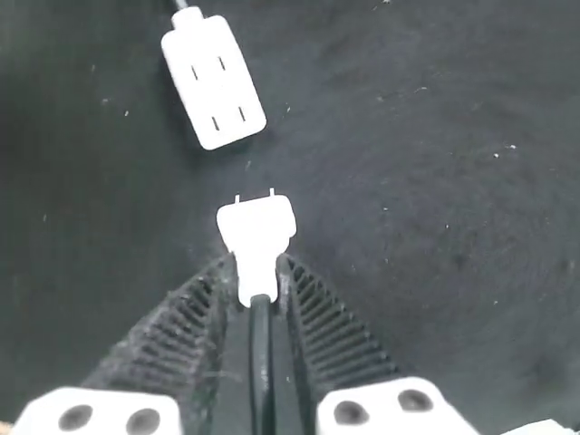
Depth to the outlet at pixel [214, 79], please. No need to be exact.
It's about 7 in away.
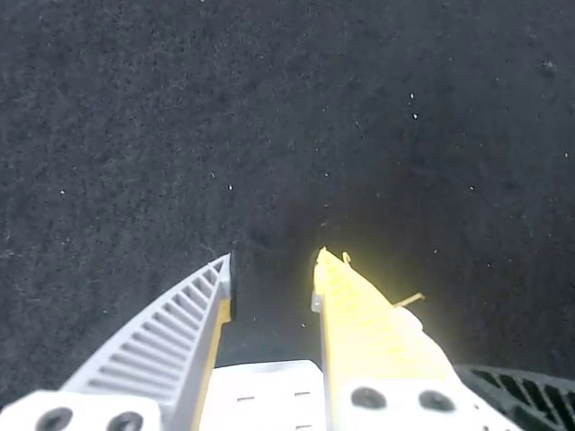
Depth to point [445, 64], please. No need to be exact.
It's about 8 in away.
